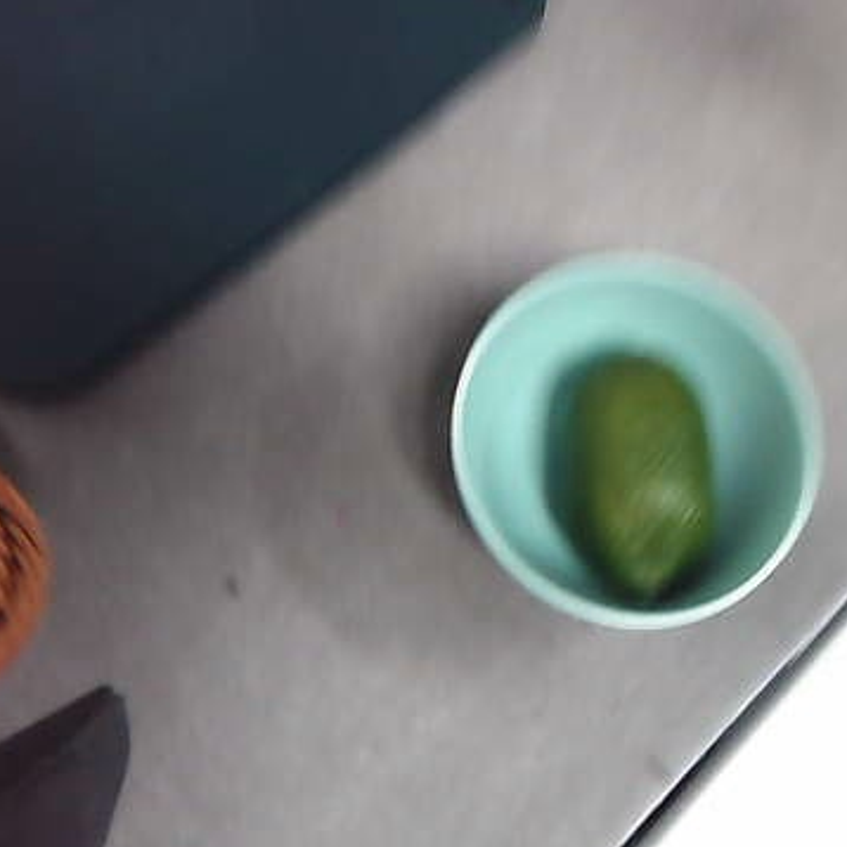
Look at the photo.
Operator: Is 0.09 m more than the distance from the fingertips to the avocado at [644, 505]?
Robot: No.
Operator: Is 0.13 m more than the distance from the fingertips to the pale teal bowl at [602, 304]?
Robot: No.
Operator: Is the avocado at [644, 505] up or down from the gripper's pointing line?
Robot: Down.
